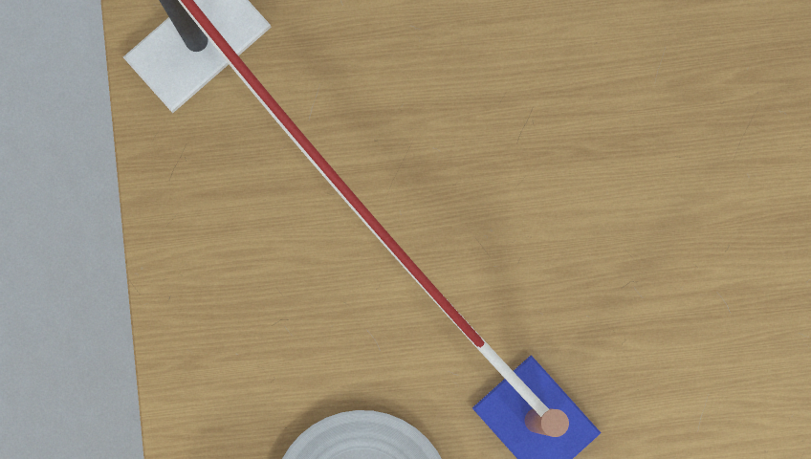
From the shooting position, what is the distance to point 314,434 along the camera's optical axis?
1645 millimetres

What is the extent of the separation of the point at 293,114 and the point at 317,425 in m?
0.292

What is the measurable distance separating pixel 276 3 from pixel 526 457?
1.596 feet

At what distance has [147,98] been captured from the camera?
169.1 centimetres

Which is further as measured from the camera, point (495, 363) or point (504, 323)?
point (504, 323)

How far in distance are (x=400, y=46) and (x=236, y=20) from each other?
0.511 ft

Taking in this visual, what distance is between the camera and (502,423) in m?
1.649

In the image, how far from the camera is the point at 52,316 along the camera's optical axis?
102.28 inches

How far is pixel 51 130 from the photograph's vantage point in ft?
8.609

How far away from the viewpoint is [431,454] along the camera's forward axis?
164.3 cm

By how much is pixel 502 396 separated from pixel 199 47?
428 millimetres

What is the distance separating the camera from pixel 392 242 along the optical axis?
4.919ft

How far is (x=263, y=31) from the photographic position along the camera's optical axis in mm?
1685

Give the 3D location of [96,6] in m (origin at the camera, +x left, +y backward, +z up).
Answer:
(0.455, -2.642, 0.329)

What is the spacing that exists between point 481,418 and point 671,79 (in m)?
0.366

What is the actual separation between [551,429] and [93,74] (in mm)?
1366

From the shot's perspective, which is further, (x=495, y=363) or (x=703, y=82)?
(x=703, y=82)

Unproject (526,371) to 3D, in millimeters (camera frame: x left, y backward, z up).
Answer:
(-111, -1653, -131)

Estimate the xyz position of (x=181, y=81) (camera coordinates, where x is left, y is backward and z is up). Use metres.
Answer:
(0.210, -1.678, 0.138)

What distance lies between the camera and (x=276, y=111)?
1.450 meters
